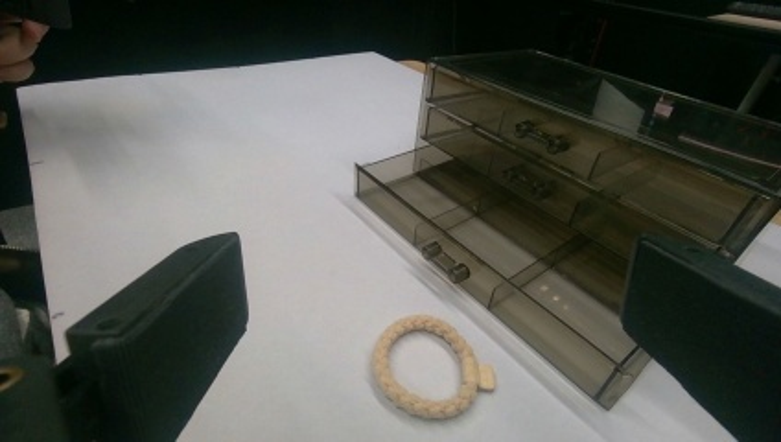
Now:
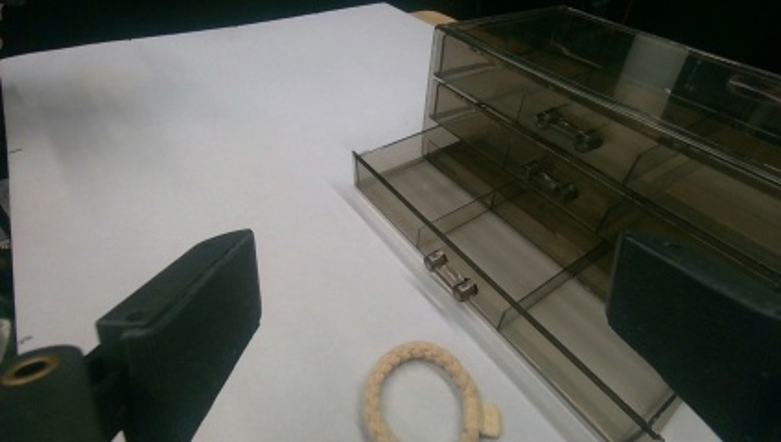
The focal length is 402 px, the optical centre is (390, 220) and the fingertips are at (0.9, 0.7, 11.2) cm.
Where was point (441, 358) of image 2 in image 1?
[441, 327]
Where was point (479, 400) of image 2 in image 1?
[475, 361]
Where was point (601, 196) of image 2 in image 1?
[571, 192]
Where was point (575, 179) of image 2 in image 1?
[548, 181]
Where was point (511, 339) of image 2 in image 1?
[500, 316]
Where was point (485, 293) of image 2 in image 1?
[476, 277]
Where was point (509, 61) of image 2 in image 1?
[491, 85]
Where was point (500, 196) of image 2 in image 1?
[485, 203]
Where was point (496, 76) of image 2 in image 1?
[481, 102]
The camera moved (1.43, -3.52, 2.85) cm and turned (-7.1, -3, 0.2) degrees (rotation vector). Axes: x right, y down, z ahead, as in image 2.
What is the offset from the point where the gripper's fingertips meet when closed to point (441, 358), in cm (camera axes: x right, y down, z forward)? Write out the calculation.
Same point in image 1: (441, 327)
Lens distortion: small
Corrected for the turn = (441, 327) rotated by (7.1, 3, -0.2) degrees = (461, 276)
Disparity in y = 276 - 358 = -82 px
Pixels from centre = 276 - 220 = 56 px
Depth = (focal length * move down - pixels from centre * move ahead) / disparity = (402 * (-3.52) - 56 * 2.85) / (-82) = (-1415.04 - 159.6) / (-82) = -1574.64 / (-82) = 19.2 cm
Right of the camera = (x - centre x) * depth / focal length = (441 - 390) * 19.2 / 402 = 2.4 cm
Down from the camera = (y - centre y) * depth / focal length = (358 - 220) * 19.2 / 402 = 6.6 cm
From the fingertips = (right, down, depth) - fingertips = (2.4, 6.6, 19.2) - (0.9, 0.7, 11.2) = (1.5, 5.9, 8.0) cm
Between the fingers? no
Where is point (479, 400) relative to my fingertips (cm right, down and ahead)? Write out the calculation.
Same point in image 1: (475, 361)
Lens distortion: small
Corrected for the turn = (475, 361) rotated by (7.1, 3, -0.2) degrees = (494, 308)
Disparity in y = 308 - 400 = -92 px
Pixels from centre = 308 - 220 = 88 px
Depth = (focal length * move down - pixels from centre * move ahead) / disparity = (402 * (-3.52) - 88 * 2.85) / (-92) = (-1415.04 - 250.8) / (-92) = -1665.84 / (-92) = 18.1 cm
Right of the camera = (x - centre x) * depth / focal length = (479 - 390) * 18.1 / 402 = 4.0 cm
Down from the camera = (y - centre y) * depth / focal length = (400 - 220) * 18.1 / 402 = 8.1 cm
From the fingertips = (right, down, depth) - fingertips = (4.0, 8.1, 18.1) - (0.9, 0.7, 11.2) = (3.1, 7.4, 6.9) cm
Between the fingers? no
